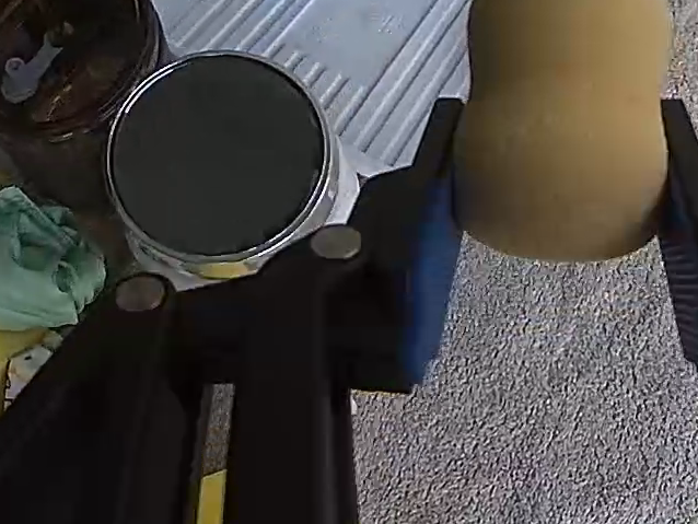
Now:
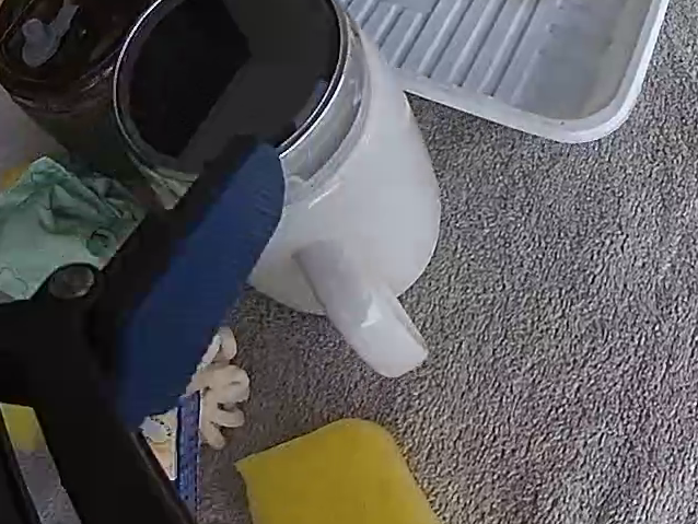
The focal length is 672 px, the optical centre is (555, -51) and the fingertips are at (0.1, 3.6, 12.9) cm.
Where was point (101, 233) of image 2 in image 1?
[62, 265]
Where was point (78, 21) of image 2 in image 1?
[57, 65]
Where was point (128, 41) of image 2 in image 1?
[119, 114]
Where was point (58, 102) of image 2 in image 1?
[34, 143]
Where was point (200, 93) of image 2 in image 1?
[189, 178]
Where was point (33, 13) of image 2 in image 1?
[13, 43]
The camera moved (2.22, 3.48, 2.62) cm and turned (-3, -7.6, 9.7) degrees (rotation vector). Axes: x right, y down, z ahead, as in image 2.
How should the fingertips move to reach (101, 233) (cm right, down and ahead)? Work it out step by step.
Same point in image 1: (62, 265)
Lens distortion: too large to triangulate
Depth ~ 17.7 cm
Right of the camera ~ -15.7 cm
Down from the camera ~ 9.8 cm
From the fingertips = (right, down, depth) - fingertips = (-15.7, 9.8, 17.7) - (0.1, 3.6, 12.9) = (-15.8, 6.2, 4.8) cm
Is that point where the fingertips would close? no
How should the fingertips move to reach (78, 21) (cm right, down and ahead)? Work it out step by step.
Same point in image 1: (57, 65)
Lens distortion: large, but it mostly cancels out here
With the camera's turn undone = (57, 65) rotated by (3, 7.6, -9.7) degrees = (208, 89)
Disparity in x = 208 - 78 = 130 px
Pixels from centre = 208 - 555 = -347 px
Depth = (focal length * move right - pixels from centre * move ahead) / disparity = (672 * 2.22 - (-347) * 2.62) / 130 = (1491.84 - (-909.14)) / 130 = 2400.98 / 130 = 18.5 cm
Right of the camera ~ -16.2 cm
Down from the camera ~ 2.4 cm
From the fingertips = (right, down, depth) - fingertips = (-16.2, 2.4, 18.5) - (0.1, 3.6, 12.9) = (-16.3, -1.2, 5.6) cm
Is that point where the fingertips would close? no
